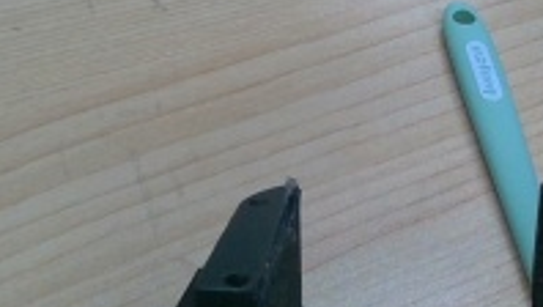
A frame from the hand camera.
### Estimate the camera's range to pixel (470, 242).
Pixel (470, 242) sits about 15.5 centimeters away.

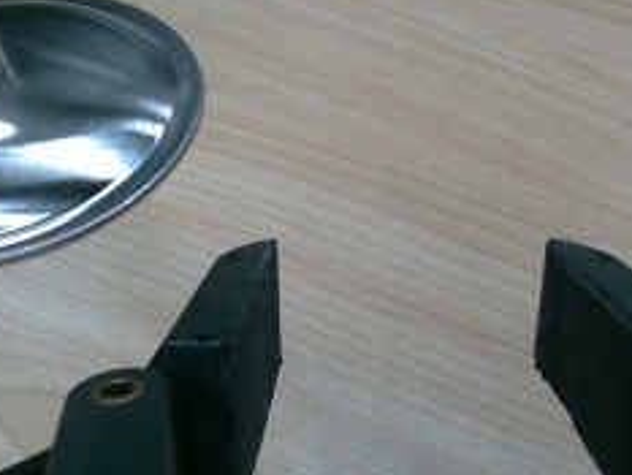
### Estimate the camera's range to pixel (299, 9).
Pixel (299, 9) sits about 27.1 centimeters away.

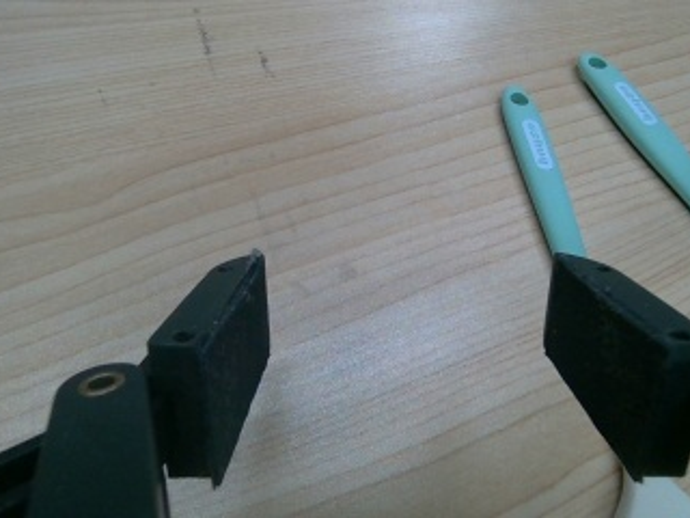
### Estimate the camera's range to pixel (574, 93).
Pixel (574, 93) sits about 20.1 centimeters away.

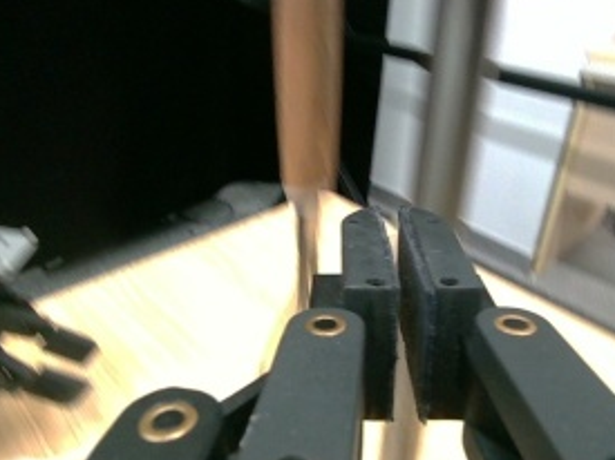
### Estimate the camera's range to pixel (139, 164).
Pixel (139, 164) sits about 155.4 centimeters away.

